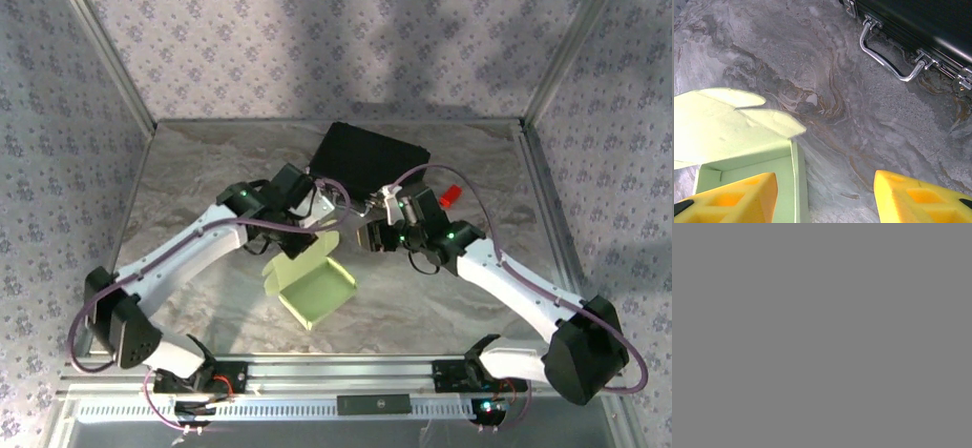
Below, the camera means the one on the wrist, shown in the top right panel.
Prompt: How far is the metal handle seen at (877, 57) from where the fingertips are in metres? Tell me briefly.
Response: Distance is 0.216 m.

